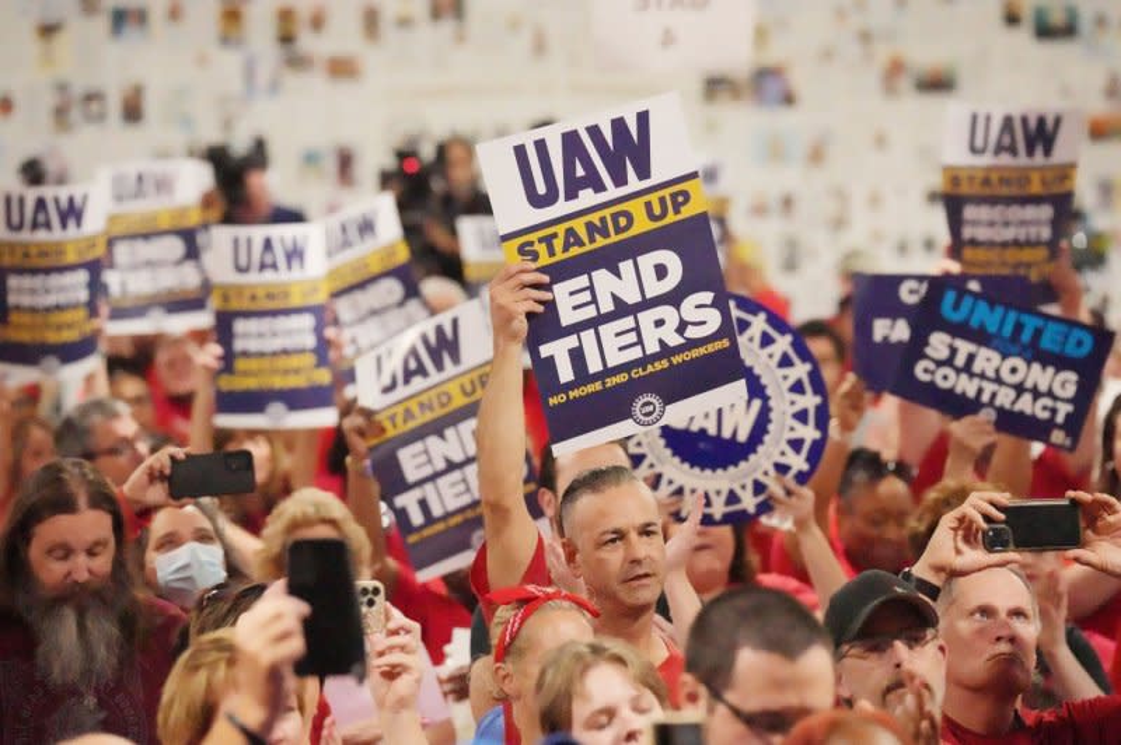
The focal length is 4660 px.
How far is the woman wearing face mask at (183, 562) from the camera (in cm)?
1183.6
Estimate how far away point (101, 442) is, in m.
14.625
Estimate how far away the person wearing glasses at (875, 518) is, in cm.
1371.1
